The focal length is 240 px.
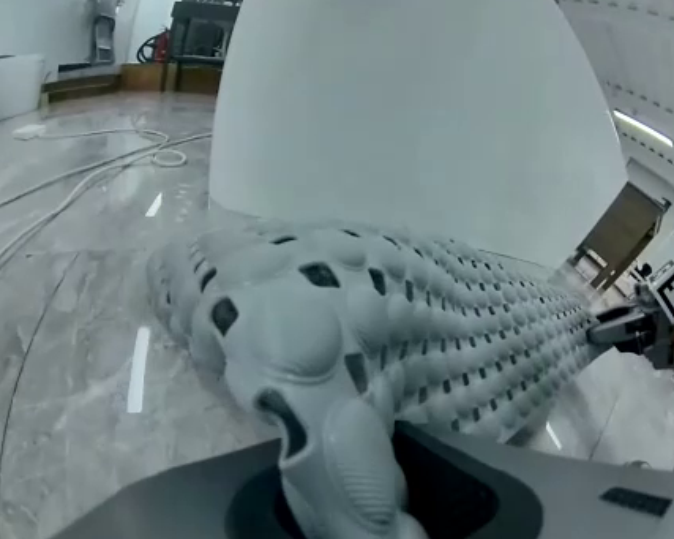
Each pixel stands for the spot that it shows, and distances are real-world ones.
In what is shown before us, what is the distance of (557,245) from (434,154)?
82.6 centimetres

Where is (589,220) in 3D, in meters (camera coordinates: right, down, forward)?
(1.065, -0.264, 0.696)

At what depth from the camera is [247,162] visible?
32.8 cm

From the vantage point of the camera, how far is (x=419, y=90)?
314 millimetres

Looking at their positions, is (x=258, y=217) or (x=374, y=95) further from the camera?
(x=258, y=217)

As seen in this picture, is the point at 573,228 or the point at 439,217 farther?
the point at 573,228

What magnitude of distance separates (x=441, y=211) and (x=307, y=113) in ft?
1.060

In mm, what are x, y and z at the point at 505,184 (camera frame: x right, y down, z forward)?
(386, -216, 472)

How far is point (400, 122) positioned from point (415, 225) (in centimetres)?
20.7

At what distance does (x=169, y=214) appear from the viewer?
1.047 feet

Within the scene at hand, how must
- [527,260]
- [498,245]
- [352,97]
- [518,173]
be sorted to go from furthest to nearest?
[527,260] → [498,245] → [518,173] → [352,97]

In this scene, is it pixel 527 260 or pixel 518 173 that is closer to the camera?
pixel 518 173

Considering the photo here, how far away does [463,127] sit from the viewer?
0.365 m

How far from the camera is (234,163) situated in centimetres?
33.0

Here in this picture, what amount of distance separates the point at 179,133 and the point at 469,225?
90.2cm

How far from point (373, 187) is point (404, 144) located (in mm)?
88

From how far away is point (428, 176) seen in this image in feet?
1.364

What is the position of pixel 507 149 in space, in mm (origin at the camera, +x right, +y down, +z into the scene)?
(346, -270, 411)

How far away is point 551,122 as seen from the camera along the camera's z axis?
1.237ft

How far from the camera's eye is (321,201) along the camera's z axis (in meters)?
0.392

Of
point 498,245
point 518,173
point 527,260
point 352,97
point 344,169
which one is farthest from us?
point 527,260

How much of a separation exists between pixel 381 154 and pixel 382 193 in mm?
70

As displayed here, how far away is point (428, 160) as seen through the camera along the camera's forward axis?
1.297 feet
